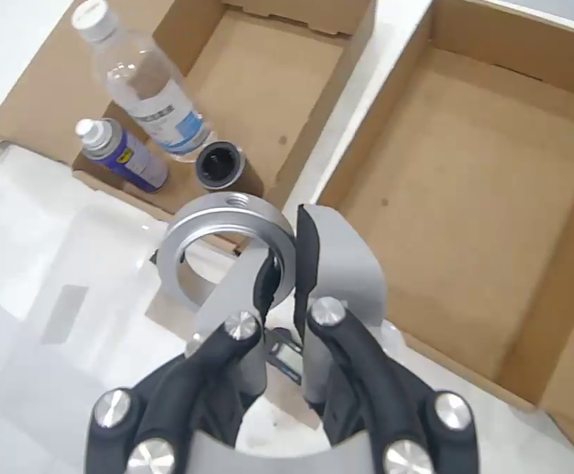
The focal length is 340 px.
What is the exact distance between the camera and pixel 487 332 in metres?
0.300

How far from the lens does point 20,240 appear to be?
1.390 feet

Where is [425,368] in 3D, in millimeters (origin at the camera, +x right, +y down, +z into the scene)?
(126, 120, 304)

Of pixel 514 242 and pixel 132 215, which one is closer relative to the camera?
pixel 514 242

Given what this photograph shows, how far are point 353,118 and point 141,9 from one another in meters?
0.300

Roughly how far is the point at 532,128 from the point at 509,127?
0.022m

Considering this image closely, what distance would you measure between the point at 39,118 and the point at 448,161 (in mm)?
498

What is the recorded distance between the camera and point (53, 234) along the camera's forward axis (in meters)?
0.416

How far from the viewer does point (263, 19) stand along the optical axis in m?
0.431

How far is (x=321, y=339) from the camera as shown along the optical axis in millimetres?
86

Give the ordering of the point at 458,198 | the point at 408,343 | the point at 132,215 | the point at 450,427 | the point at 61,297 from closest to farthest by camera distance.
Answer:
the point at 450,427 → the point at 408,343 → the point at 61,297 → the point at 458,198 → the point at 132,215

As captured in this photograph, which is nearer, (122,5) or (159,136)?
(159,136)

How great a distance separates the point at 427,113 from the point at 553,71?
0.419 feet

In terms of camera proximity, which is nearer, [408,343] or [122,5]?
[408,343]

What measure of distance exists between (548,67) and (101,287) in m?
0.534

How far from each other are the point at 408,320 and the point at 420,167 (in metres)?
0.155

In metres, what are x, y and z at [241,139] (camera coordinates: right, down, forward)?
(-0.053, -0.115, 0.395)

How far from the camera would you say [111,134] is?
0.311 meters

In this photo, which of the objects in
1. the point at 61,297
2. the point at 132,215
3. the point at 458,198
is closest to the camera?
the point at 61,297

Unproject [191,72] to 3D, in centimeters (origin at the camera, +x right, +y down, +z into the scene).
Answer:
(-12.3, -21.3, 43.3)

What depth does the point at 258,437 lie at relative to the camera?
1.034 ft

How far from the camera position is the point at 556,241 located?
0.307m

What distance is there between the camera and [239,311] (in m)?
0.091
